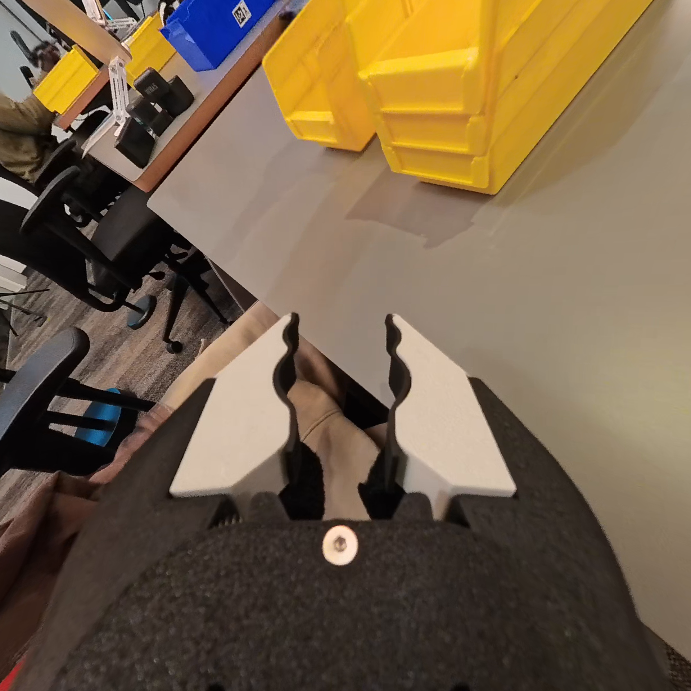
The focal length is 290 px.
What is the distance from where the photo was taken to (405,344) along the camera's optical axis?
0.11 metres

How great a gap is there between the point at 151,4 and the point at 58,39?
1.82 metres

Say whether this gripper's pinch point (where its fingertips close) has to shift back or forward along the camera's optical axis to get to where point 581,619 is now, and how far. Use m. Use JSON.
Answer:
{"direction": "back", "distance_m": 0.108}

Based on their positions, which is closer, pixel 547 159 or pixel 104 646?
pixel 104 646

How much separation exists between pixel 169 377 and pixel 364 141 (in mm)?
1486

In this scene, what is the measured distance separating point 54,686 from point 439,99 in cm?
26.0

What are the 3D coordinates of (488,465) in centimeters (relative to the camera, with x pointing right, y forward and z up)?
(3.3, 6.6, -2.7)

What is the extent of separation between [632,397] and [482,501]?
0.15 meters

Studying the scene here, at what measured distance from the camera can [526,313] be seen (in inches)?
7.43

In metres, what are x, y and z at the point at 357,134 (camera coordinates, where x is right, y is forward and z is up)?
(0.014, 0.319, 0.232)

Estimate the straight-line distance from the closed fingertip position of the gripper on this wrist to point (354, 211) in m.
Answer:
0.20

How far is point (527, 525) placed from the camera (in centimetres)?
5.6

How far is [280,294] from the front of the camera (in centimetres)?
31.0

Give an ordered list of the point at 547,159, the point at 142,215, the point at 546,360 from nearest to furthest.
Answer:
the point at 546,360 → the point at 547,159 → the point at 142,215

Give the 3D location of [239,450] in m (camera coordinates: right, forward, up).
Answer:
(-0.026, 0.070, -0.025)

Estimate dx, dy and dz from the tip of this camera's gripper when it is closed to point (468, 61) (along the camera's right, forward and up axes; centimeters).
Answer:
(6.6, 0.1, 13.5)

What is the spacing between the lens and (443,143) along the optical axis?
20.5 centimetres

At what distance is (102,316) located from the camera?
214.7 cm

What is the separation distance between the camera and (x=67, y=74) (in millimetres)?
1332

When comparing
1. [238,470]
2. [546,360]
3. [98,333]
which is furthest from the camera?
[98,333]

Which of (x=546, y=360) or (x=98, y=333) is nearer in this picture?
(x=546, y=360)

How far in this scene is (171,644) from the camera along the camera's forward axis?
0.04 metres

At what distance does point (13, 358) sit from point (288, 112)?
380.9 cm

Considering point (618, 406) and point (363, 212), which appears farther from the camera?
point (363, 212)

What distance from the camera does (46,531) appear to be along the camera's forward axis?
0.24 m

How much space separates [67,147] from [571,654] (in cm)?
177.8

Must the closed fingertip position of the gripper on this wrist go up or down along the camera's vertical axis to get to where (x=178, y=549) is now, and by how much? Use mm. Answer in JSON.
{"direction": "down", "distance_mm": 50}
